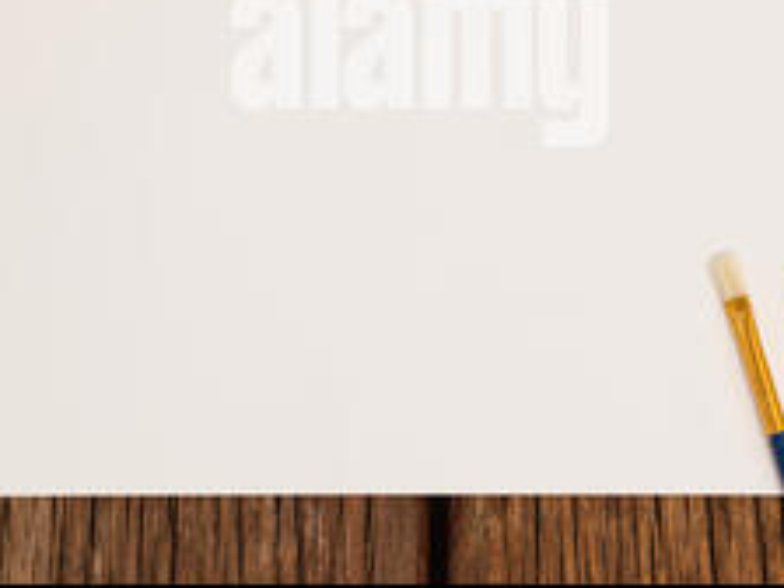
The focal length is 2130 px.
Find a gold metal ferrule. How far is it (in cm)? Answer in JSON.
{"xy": [757, 365], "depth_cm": 53.6}
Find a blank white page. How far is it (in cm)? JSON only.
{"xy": [435, 218], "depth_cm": 54.3}
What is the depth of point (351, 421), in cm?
53.9
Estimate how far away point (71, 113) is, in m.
0.542
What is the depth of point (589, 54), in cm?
54.5
